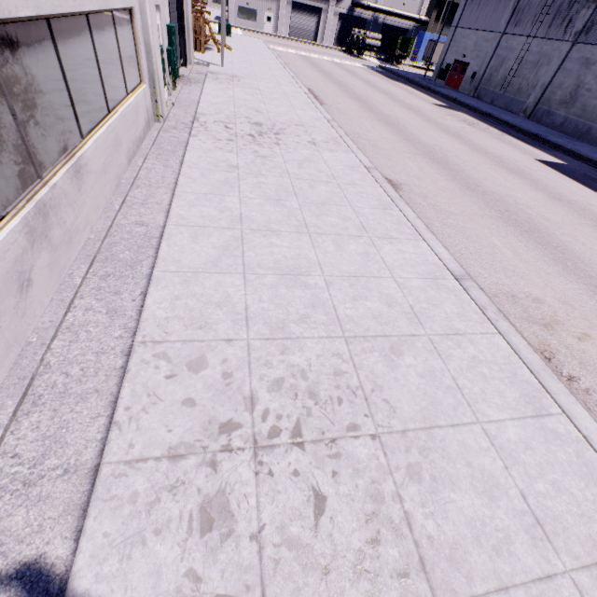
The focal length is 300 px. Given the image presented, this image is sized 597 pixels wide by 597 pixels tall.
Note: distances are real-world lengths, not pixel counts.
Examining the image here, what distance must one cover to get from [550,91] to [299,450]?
1307 inches

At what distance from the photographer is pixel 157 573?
2.06 metres

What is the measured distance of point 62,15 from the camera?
12.9 ft

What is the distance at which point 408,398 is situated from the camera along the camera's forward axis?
3.41m

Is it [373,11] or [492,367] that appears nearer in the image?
[492,367]

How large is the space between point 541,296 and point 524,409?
3.49m

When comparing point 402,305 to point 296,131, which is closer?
point 402,305

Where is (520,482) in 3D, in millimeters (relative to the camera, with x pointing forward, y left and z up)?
(2938, -2180, -1813)

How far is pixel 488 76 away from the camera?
2870 centimetres

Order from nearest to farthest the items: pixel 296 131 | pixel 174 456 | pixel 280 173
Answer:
pixel 174 456 → pixel 280 173 → pixel 296 131

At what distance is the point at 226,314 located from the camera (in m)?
3.85

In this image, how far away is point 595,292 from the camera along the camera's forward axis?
6.44 metres

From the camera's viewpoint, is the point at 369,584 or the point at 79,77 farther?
the point at 79,77

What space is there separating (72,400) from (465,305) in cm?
536

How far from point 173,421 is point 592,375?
5.96m

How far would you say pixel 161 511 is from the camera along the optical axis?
2.30m

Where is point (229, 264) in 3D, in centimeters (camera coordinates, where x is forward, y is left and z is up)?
(459, 107, 52)

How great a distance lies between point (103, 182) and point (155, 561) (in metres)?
5.45

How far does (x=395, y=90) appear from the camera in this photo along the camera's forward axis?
25719 mm

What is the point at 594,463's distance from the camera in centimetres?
323

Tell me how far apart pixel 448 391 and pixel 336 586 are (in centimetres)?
229

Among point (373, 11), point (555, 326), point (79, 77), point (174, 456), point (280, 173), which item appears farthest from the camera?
point (373, 11)

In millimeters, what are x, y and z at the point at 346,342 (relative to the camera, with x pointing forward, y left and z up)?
(3855, -620, -572)
